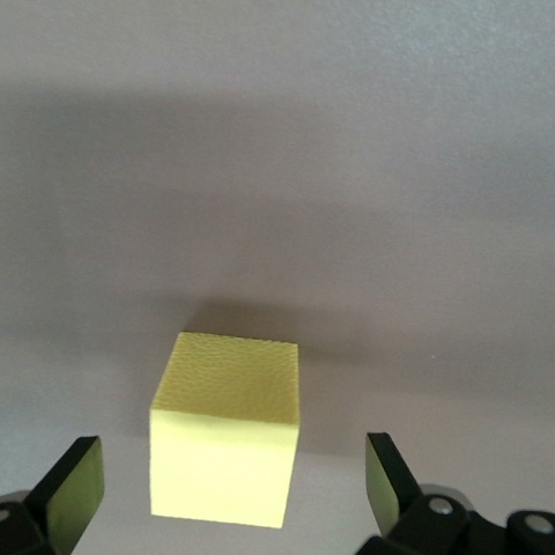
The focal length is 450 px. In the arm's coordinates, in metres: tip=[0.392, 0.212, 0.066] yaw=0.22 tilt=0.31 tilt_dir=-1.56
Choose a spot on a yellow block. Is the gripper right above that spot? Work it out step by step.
Yellow block: at (227, 445)
Going straight down, the gripper lands at: (239, 413)
Gap right in the picture ≈ -0.005 m
Gap up in the picture ≈ -0.011 m
Picture right, in the arm's axes = (cos(yaw), sin(yaw)) = (cos(0.22), sin(0.22)) = (0.976, 0.218)
Picture up, in the arm's axes = (-sin(yaw), cos(yaw)) = (-0.218, 0.976)
Move = gap right × picture right + gap up × picture up = -0.005 × (0.976, 0.218) + (-0.011) × (-0.218, 0.976) = (-0.002, -0.012) m
Target = tip + move = (0.392, 0.212) + (-0.002, -0.012) = (0.390, 0.200) m
Length of the move = √((-0.002)² + (-0.012)²) = 0.012 m
Lined up (within 0.02 m)? 0.012 < 0.02, so yes
